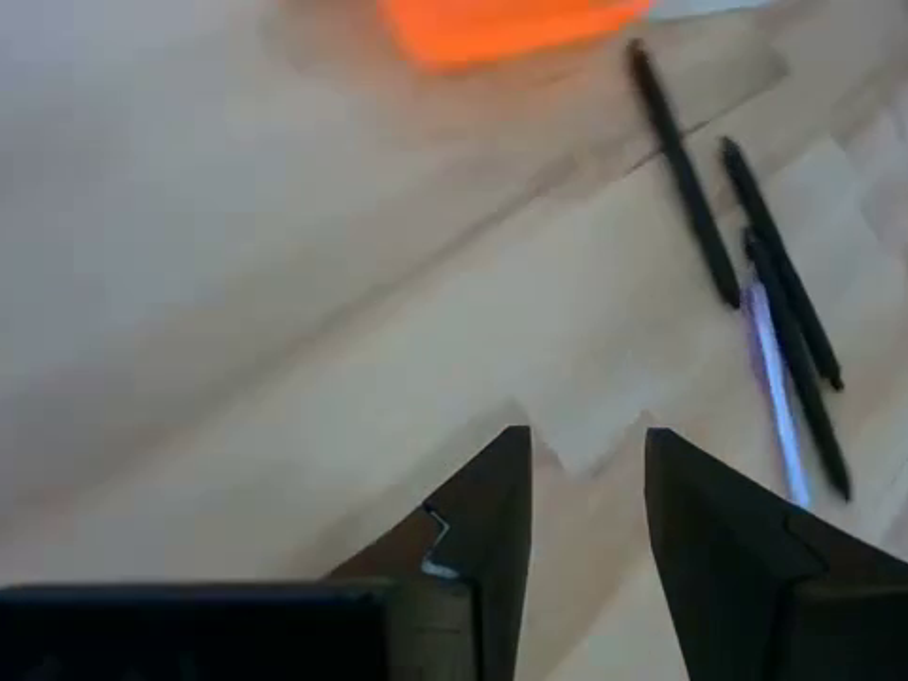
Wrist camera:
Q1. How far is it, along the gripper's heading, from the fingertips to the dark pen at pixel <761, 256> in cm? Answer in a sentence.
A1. Ignoring sideways offset, the dark pen at pixel <761, 256> is ahead of the fingertips along the approach axis by 21.9 centimetres.

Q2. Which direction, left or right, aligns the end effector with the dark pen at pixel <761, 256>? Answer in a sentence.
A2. The lateral correction needed for the dark pen at pixel <761, 256> is to the right.

